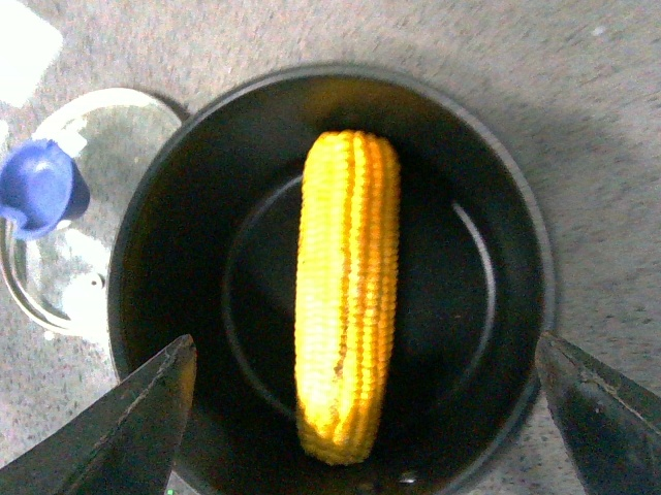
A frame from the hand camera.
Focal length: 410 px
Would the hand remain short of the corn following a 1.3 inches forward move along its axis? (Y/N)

Y

